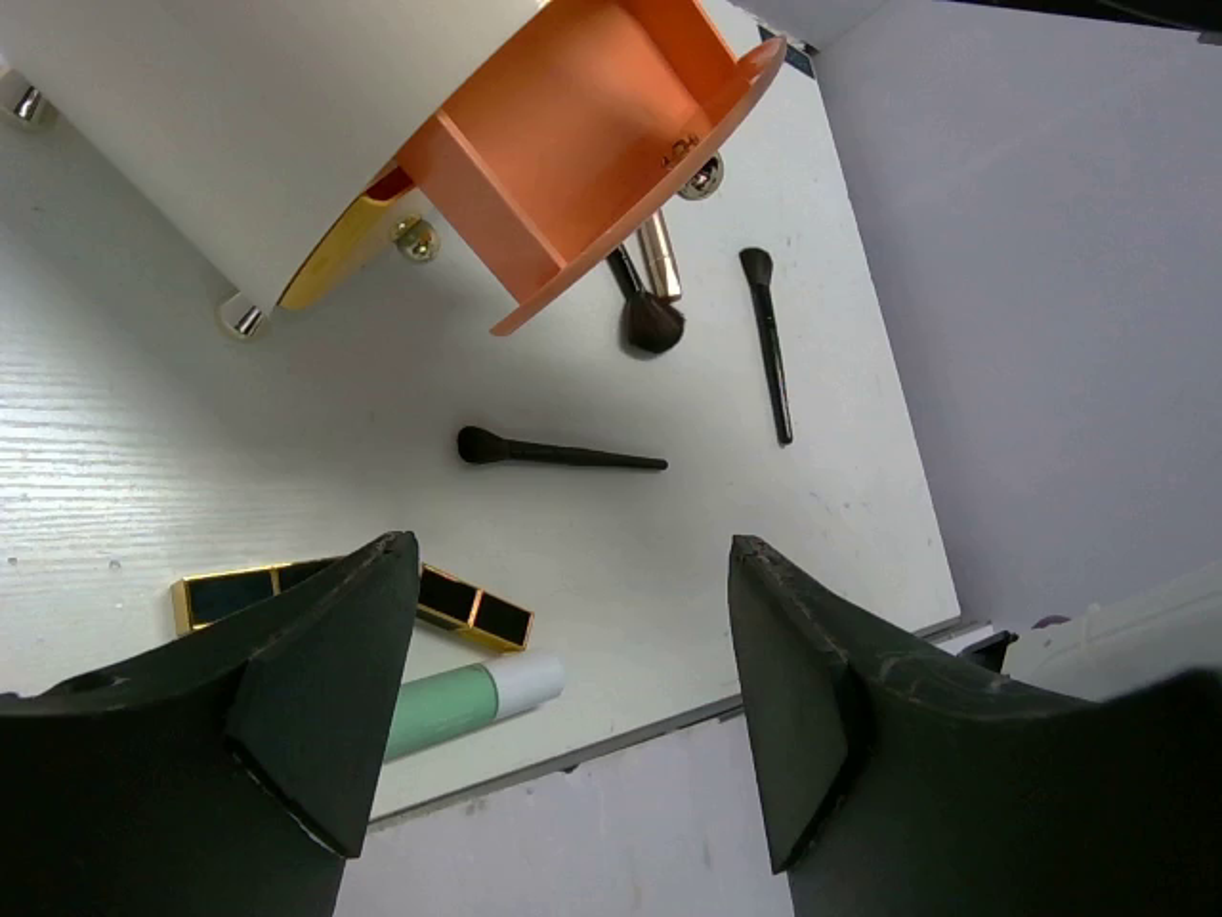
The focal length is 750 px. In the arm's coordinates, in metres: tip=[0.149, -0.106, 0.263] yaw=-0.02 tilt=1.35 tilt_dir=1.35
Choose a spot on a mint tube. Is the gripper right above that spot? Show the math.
Mint tube: at (459, 696)
Where the gripper would land: (203, 665)
Offset right in the picture: about 0.114 m
Offset up in the picture: about -0.007 m
Picture right, in the arm's axes = (cos(yaw), sin(yaw)) = (cos(-0.02), sin(-0.02)) = (1.000, -0.020)
Picture up, in the arm's axes = (-sin(yaw), cos(yaw)) = (0.020, 1.000)
Move = offset right * picture right + offset up * picture up = 0.114 * (1.000, -0.020) + (-0.007) * (0.020, 1.000) = (0.114, -0.009) m
Goal = tip + move = (0.149, -0.106) + (0.114, -0.009) = (0.263, -0.115) m
Distance to move = sqrt(0.114^2 + (-0.009)^2) = 0.114 m
Lined up (within 0.02 m)? 0.114 >= 0.02, so no
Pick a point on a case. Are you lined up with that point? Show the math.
Case: at (474, 602)
Where the gripper would land: (203, 665)
Offset right in the picture: about 0.121 m
Offset up in the picture: about 0.041 m
Picture right, in the arm's axes = (cos(yaw), sin(yaw)) = (cos(-0.02), sin(-0.02)) = (1.000, -0.020)
Picture up, in the arm's axes = (-sin(yaw), cos(yaw)) = (0.020, 1.000)
Move = offset right * picture right + offset up * picture up = 0.121 * (1.000, -0.020) + 0.041 * (0.020, 1.000) = (0.122, 0.039) m
Goal = tip + move = (0.149, -0.106) + (0.122, 0.039) = (0.271, -0.067) m
Distance to move = sqrt(0.122^2 + 0.039^2) = 0.128 m
Lined up (within 0.02 m)? 0.128 >= 0.02, so no
